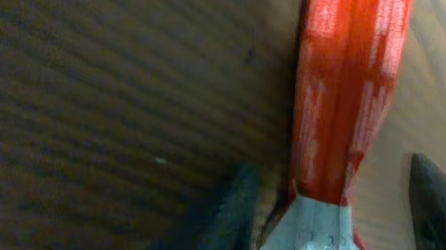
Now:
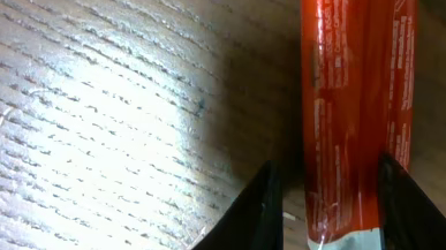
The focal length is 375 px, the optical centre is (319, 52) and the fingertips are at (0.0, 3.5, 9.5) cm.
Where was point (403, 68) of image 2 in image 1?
[388, 29]
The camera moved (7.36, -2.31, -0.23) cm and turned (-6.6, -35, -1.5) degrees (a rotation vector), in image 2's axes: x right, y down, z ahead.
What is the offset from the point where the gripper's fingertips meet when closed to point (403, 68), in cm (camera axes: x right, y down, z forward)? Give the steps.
Same point in image 1: (388, 29)
Lens distortion: small
Corrected for the turn = (388, 29) rotated by (6.6, 35, 1.5) degrees = (706, -28)
Shift in x = 706 - 403 = 303 px
Pixels from centre = 706 - 319 = 387 px
Depth = (focal length * move right - pixels from centre * move ahead) / shift = (375 * 7.36 - 387 * (-0.23)) / 303 = (2760 - (-89.01)) / 303 = 2849.01 / 303 = 9.4 cm
Right of the camera = (x - centre x) * depth / focal length = (403 - 319) * 9.4 / 375 = 2.1 cm
Down from the camera = (y - centre y) * depth / focal length = (68 - 52) * 9.4 / 375 = 0.4 cm
From the fingertips = (right, down, depth) - fingertips = (2.1, 0.4, 9.4) - (0.0, 3.5, 9.5) = (2.1, -3.1, -0.1) cm
Would the fingertips close on that exact spot? no
